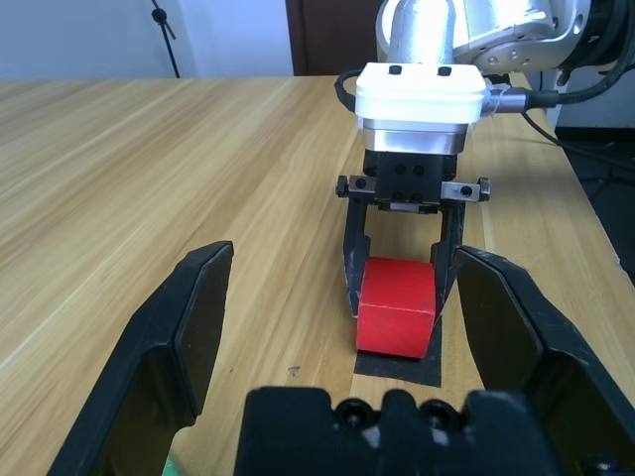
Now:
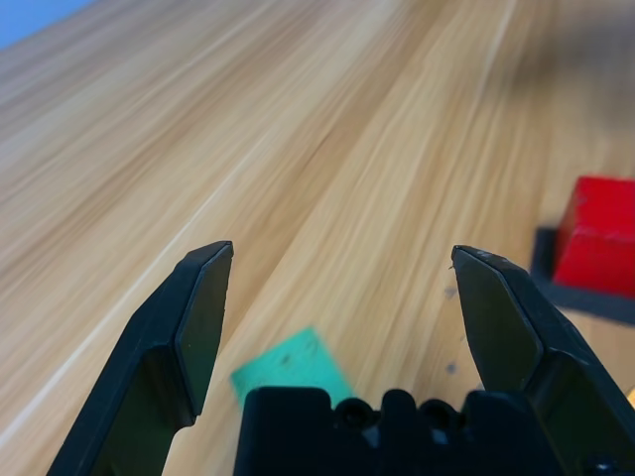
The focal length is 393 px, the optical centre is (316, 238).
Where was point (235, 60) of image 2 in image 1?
[119, 152]
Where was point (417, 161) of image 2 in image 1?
[275, 251]
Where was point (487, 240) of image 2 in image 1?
[327, 321]
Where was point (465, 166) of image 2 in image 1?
[315, 254]
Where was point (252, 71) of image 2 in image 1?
[134, 164]
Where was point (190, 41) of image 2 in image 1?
[74, 130]
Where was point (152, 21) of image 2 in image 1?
[36, 107]
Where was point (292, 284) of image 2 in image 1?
hidden
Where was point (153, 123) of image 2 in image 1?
[21, 214]
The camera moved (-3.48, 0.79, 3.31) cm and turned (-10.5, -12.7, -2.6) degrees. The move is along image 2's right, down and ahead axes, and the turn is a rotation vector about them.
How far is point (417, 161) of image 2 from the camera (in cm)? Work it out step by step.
Match in image 1: (275, 251)
Lens distortion: small
Corrected for the turn = (275, 251) rotated by (10.5, 12.7, 2.6) degrees = (364, 178)
Parallax in x = 364 − 417 = -53 px
Pixels from centre = 364 − 316 = 48 px
Depth = (focal length × move right − pixels from centre × move ahead) ÷ parallax = (393 × (-3.48) − 48 × 3.31) ÷ (-53) = (-1367.64 − 158.88) ÷ (-53) = -1526.52 ÷ (-53) = 28.8 cm
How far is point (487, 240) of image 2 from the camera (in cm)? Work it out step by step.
Match in image 1: (327, 321)
Lens distortion: small
Corrected for the turn = (327, 321) rotated by (10.5, 12.7, 2.6) degrees = (413, 251)
Parallax in x = 413 − 487 = -74 px
Pixels from centre = 413 − 316 = 97 px
Depth = (focal length × move right − pixels from centre × move ahead) ÷ parallax = (393 × (-3.48) − 97 × 3.31) ÷ (-74) = (-1367.64 − 321.07) ÷ (-74) = -1688.71 ÷ (-74) = 22.8 cm
